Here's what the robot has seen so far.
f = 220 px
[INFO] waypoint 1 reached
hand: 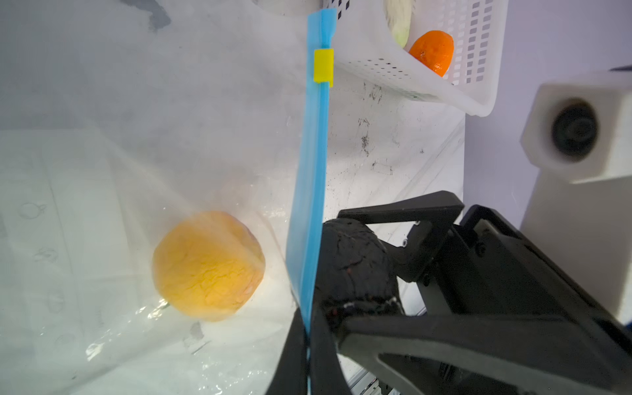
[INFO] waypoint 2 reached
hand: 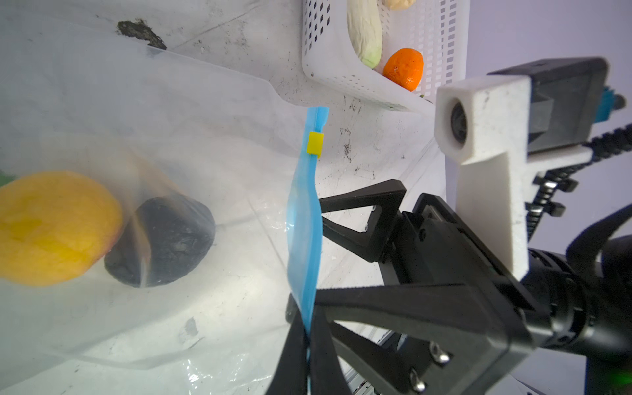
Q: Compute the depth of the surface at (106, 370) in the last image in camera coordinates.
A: I'd estimate 17.7 cm.
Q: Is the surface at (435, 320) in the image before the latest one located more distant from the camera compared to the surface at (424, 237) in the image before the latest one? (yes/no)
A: no
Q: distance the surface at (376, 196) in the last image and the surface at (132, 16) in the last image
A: Best guess: 23.5 cm.
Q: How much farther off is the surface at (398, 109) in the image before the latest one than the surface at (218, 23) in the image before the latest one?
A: Around 16.0 cm, I think.
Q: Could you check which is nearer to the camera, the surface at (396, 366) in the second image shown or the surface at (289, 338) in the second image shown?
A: The surface at (289, 338) in the second image shown.
